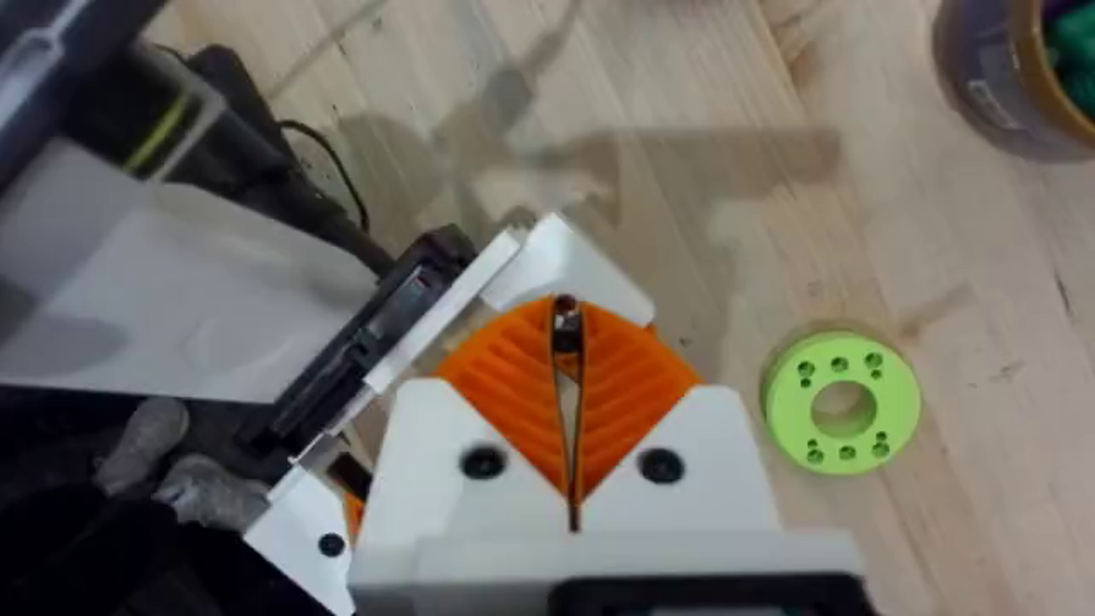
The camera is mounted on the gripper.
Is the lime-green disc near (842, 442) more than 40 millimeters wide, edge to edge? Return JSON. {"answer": true}
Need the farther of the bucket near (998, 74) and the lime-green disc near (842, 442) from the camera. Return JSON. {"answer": "lime-green disc"}
